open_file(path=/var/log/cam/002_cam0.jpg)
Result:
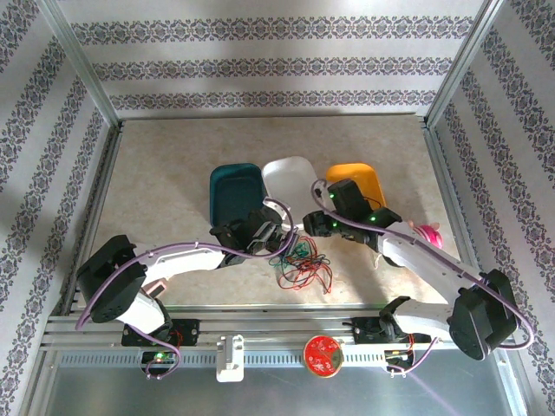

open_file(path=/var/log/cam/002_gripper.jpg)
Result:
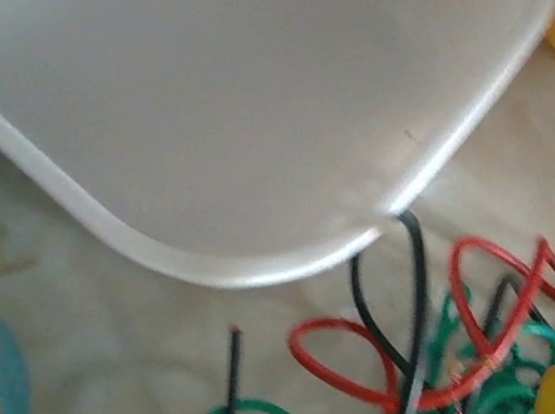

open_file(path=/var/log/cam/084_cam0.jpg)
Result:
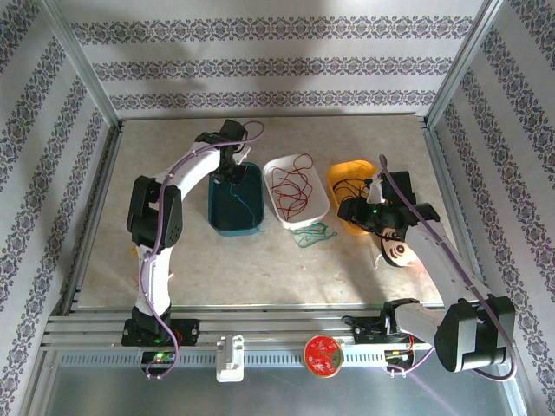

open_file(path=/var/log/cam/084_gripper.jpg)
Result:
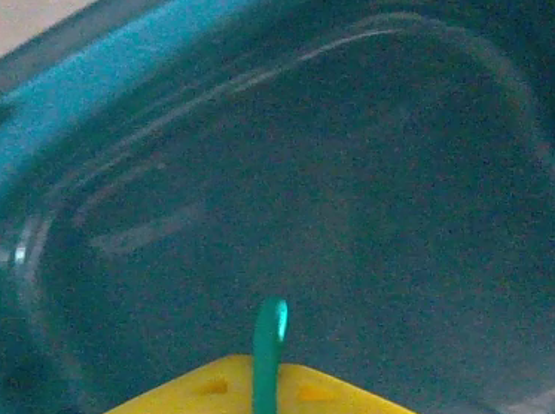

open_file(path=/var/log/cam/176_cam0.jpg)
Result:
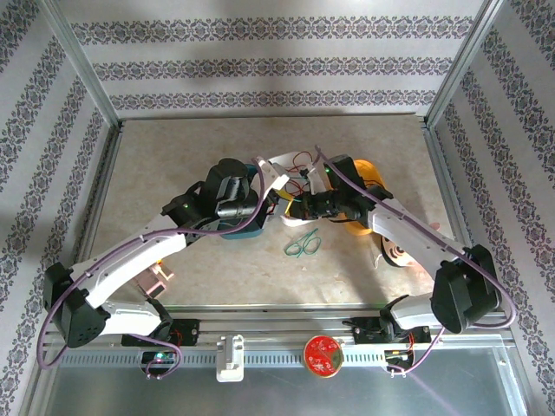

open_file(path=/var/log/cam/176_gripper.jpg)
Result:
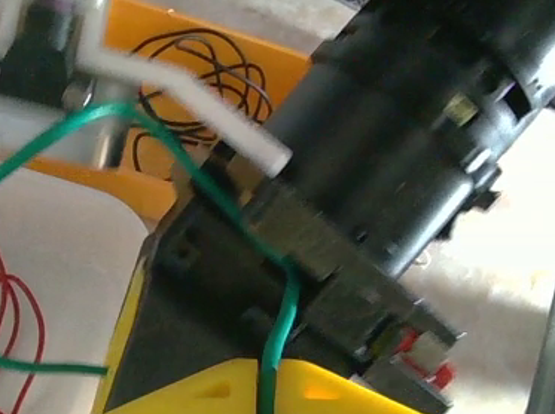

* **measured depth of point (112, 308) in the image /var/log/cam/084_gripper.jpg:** 15.0 cm
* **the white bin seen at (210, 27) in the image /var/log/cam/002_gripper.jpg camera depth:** 22.0 cm
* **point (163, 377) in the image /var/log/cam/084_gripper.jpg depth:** 15.4 cm
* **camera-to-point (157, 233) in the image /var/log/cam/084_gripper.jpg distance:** 14.5 cm
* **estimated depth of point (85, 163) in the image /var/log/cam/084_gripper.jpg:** 14.0 cm
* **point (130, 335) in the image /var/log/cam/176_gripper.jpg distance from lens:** 13.7 cm
